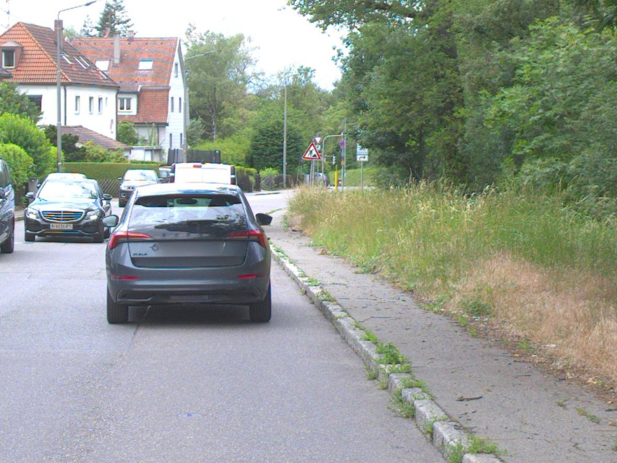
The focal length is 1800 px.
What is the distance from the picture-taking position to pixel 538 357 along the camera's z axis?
48.9ft

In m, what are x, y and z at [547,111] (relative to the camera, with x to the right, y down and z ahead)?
(4.76, -2.37, 35.96)

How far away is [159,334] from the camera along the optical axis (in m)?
18.4

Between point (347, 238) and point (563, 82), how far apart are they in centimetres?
599

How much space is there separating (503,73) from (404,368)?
28.7 meters

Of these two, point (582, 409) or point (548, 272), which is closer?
point (582, 409)

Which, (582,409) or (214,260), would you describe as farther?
(214,260)

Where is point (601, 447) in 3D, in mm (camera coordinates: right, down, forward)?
(1642, 1203, 10166)

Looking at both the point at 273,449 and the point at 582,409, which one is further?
the point at 582,409

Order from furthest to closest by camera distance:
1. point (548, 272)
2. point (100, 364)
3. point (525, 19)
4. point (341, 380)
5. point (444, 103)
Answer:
1. point (444, 103)
2. point (525, 19)
3. point (548, 272)
4. point (100, 364)
5. point (341, 380)

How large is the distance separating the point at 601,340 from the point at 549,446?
14.3 ft

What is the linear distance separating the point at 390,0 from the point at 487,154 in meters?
10.4

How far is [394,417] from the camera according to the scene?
12429 millimetres

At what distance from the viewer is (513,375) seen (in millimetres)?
13789

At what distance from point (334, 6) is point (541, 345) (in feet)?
121

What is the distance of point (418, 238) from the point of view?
85.4 feet

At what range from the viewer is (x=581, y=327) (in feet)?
52.2

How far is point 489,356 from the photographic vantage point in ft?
50.5

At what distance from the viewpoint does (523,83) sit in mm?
38209

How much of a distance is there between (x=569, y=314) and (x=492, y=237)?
706 centimetres

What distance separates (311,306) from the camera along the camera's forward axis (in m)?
23.2

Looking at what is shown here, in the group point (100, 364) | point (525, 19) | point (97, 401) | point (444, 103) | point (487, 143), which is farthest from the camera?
point (444, 103)

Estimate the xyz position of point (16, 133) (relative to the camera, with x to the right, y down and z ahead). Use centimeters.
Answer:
(-966, -321, 5914)
